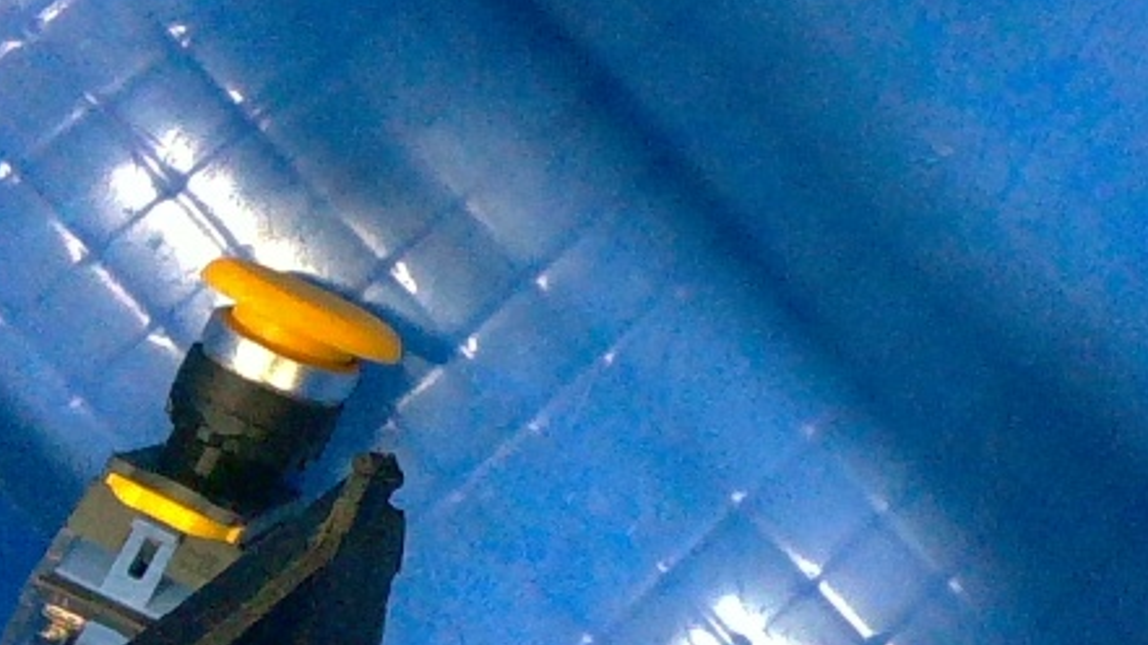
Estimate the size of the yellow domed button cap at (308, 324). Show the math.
True span ≈ 3.6 cm
Endpoints: (204, 277), (394, 363)
Apparent span = sqrt((394 - 204)^2 + (363 - 277)^2) = 209 px
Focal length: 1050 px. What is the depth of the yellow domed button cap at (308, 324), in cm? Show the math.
Depth = focal length * true span / apparent span = 1050 * 3.6 / 209 = 18.1 cm
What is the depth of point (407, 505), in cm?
21.8
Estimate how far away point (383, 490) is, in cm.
9.6
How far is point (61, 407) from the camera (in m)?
0.213
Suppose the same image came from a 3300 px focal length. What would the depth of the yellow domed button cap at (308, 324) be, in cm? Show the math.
Depth = focal length * true span / apparent span = 3300 * 3.6 / 209 = 56.8 cm
